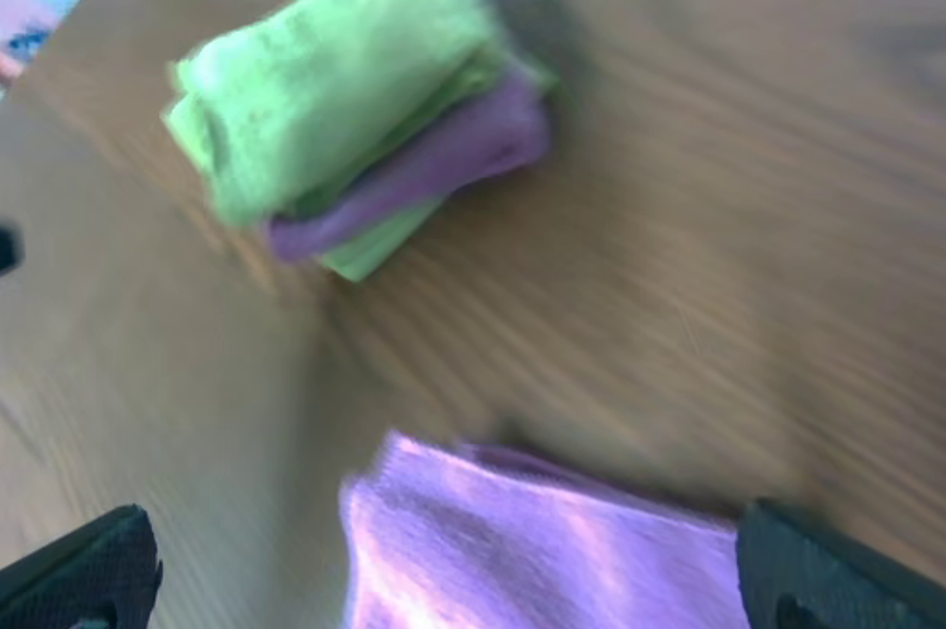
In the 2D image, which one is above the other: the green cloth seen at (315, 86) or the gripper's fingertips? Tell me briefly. The green cloth seen at (315, 86) appears above the gripper's fingertips in the 2D image.
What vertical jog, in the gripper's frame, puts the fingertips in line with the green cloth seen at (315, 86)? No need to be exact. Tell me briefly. Around 59 mm up, I think.
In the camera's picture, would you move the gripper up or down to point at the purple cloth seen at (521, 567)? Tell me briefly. Down, in the image.
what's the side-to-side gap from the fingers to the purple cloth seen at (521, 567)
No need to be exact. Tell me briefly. 28 mm to the right.
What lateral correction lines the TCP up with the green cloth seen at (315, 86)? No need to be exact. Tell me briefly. Maybe 59 mm to the left.
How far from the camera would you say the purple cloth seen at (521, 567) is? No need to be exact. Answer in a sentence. The purple cloth seen at (521, 567) sits about 198 mm away.
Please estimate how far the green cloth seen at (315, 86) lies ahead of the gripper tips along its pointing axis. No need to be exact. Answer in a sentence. The green cloth seen at (315, 86) is 240 mm ahead.
